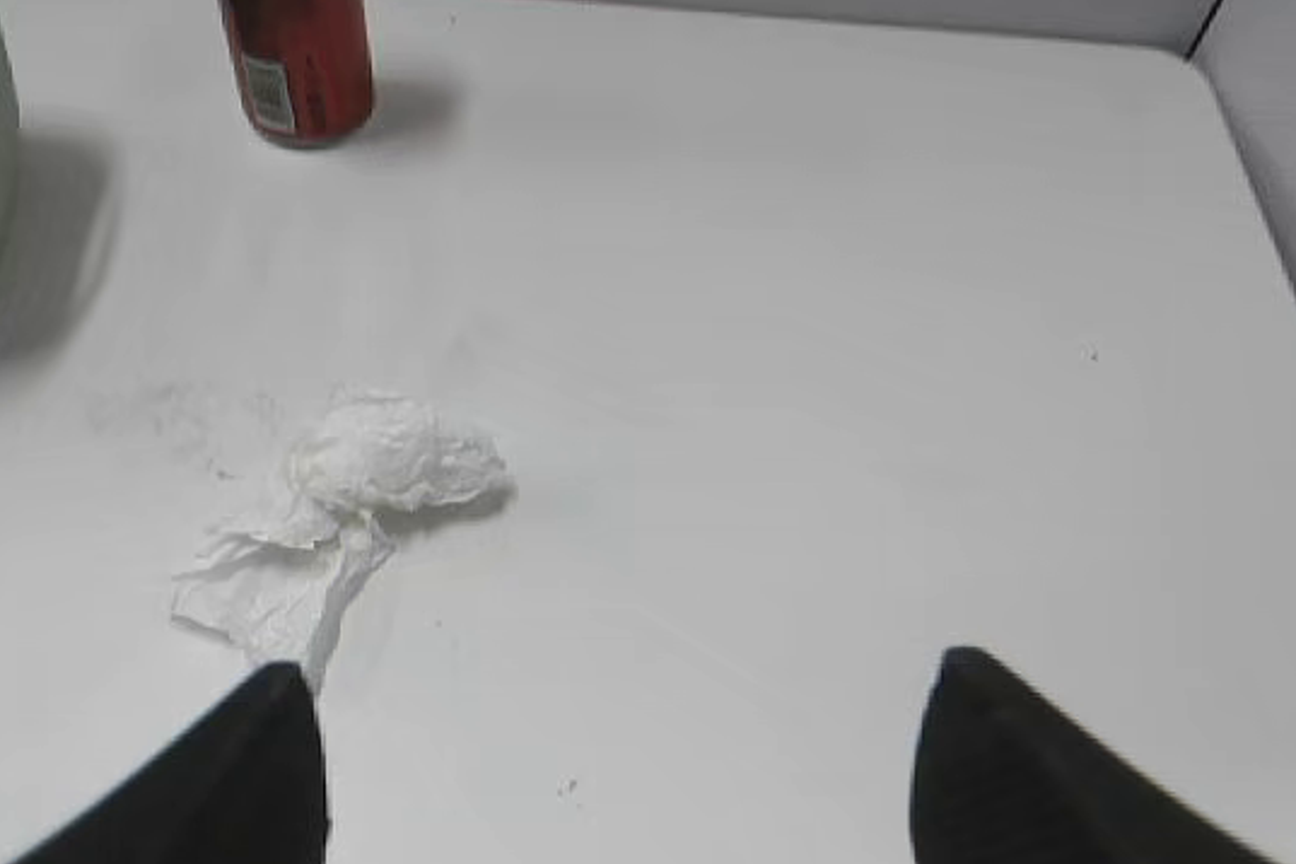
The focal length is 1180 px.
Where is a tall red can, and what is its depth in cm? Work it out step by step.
Position in the image: (300, 47)
Endpoints: (235, 62), (367, 47)
Size in the image = √((367 − 235)² + (62 − 47)²) = 133 px
Actual size ≈ 5.0 cm
Depth = focal length × actual size ÷ size in the image = 1180 × 5.0 ÷ 133 = 44.4 cm
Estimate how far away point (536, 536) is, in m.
0.386
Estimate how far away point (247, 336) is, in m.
0.425
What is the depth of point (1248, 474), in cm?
42.2
